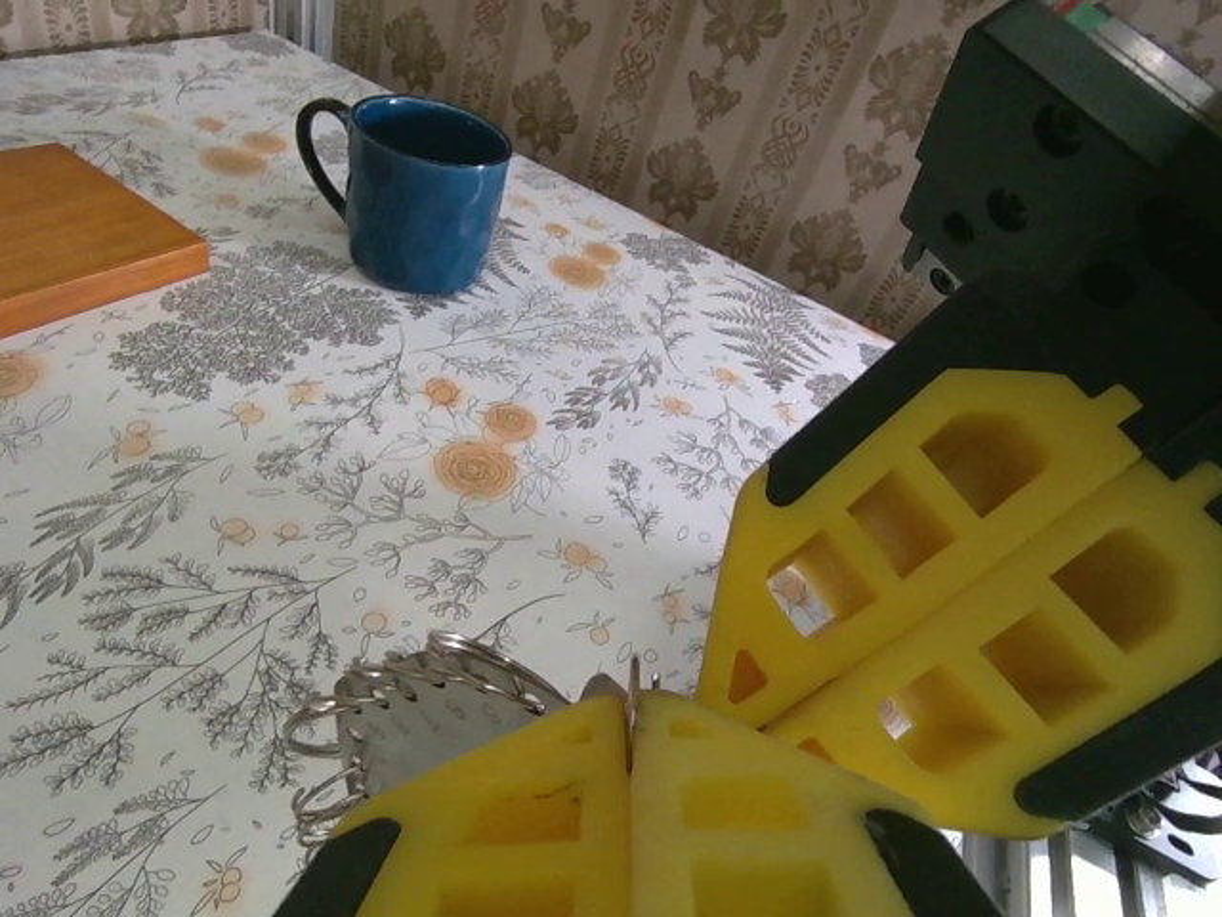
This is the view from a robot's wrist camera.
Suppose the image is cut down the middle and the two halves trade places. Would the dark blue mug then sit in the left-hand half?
no

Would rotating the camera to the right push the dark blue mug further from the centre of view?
yes

